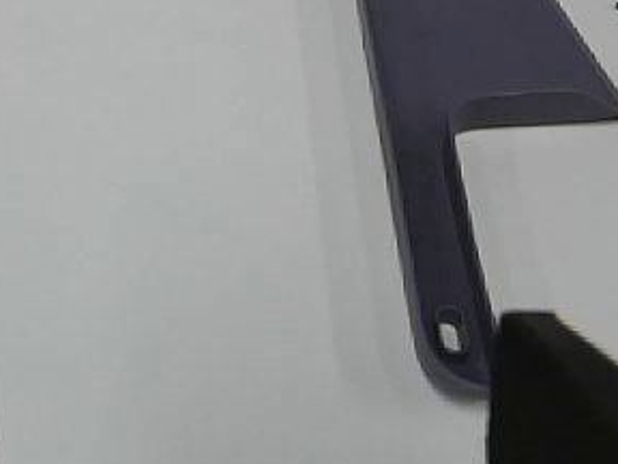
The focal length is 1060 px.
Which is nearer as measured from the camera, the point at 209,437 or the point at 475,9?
the point at 209,437

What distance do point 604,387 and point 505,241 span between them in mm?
364

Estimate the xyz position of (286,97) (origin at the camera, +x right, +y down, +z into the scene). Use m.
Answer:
(-0.011, -0.065, 0.511)

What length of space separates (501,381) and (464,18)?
444mm

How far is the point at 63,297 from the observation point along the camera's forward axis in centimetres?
44.4

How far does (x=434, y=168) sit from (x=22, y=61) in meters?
0.21

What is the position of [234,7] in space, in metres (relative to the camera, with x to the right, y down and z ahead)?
(-0.039, -0.118, 0.549)

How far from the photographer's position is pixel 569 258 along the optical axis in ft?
1.50

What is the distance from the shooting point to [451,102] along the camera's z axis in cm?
50.6

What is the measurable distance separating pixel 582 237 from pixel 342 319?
0.11m

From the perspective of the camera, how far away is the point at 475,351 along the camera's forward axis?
0.42 metres

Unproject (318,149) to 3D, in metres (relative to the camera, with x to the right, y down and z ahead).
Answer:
(0.005, -0.038, 0.492)

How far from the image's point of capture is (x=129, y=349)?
1.411 feet

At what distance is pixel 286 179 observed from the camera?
1.582 ft

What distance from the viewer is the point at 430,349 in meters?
0.42

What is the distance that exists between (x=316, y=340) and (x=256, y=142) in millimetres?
108

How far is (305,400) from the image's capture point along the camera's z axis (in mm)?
418

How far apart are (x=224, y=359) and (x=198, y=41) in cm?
18.3

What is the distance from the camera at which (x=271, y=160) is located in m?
0.49
